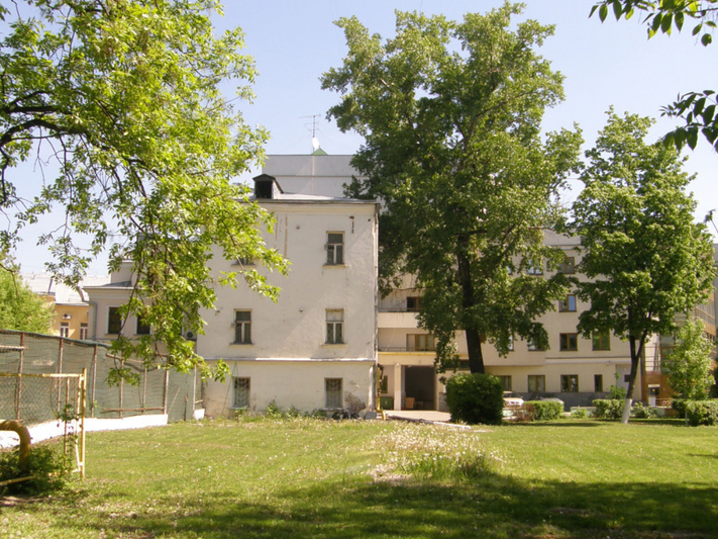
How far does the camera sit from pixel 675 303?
32.9 metres

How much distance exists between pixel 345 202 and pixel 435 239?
4800 mm

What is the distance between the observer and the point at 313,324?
32485mm

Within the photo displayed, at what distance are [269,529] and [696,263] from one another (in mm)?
32202

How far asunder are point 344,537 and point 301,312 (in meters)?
25.6

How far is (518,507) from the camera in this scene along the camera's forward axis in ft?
28.6

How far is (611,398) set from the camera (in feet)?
148

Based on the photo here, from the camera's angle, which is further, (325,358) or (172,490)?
(325,358)

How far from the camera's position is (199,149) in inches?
439

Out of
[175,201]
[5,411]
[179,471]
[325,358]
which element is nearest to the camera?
[175,201]

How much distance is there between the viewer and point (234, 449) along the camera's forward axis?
16.3m

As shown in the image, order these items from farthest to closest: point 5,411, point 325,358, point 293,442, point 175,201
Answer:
1. point 325,358
2. point 293,442
3. point 5,411
4. point 175,201

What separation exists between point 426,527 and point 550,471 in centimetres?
548

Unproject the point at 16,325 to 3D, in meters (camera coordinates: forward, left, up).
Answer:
(37.73, 19.89, -3.22)

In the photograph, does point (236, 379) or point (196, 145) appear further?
point (236, 379)

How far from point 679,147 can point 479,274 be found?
1105 inches

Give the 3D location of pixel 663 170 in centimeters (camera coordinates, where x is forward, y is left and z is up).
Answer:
(3575, -1617, 524)

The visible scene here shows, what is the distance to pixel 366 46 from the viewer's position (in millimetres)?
36193

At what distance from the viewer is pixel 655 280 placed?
33544 millimetres

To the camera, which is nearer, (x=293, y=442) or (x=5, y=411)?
(x=5, y=411)

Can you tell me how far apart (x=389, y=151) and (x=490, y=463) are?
82.2ft

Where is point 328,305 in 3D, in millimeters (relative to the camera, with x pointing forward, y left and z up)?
(32592, 1506, -1800)

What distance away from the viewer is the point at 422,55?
1360 inches
